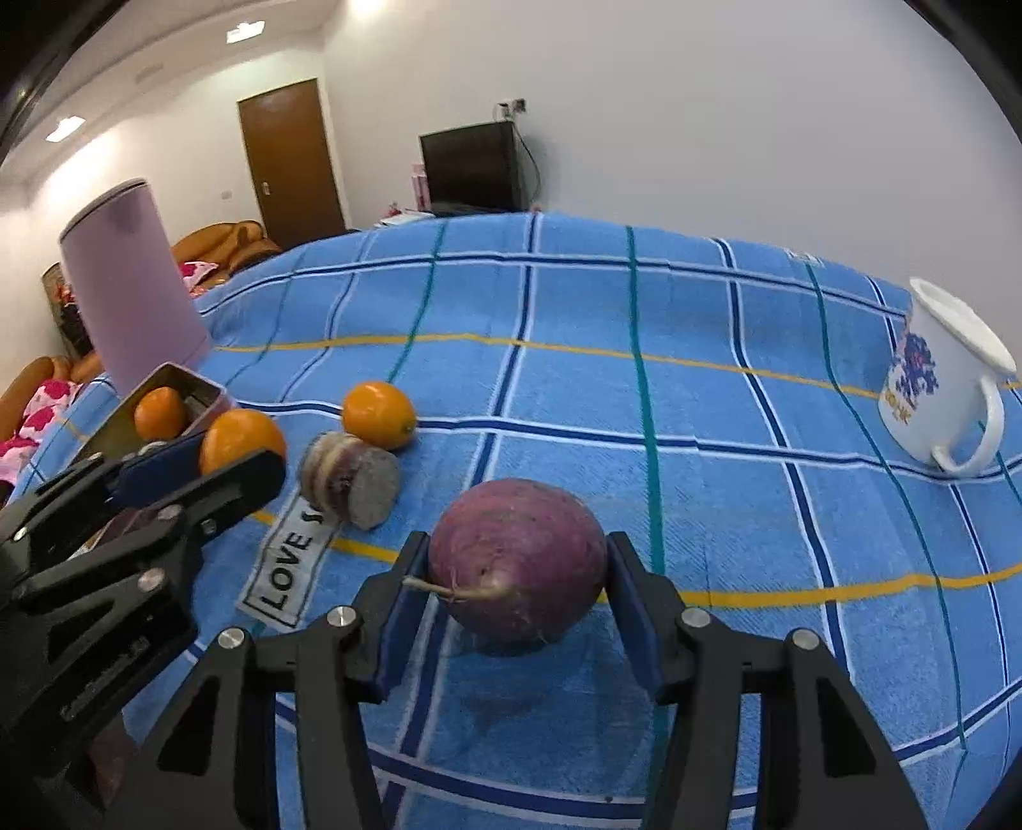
Operator: Quick check: width of the purple round fruit @ 516,551? Use m.
Robot: I'd put it at 0.048 m.
Operator: what depth is the purple round fruit @ 516,551 at
Use m.
Robot: Approximately 0.091 m.
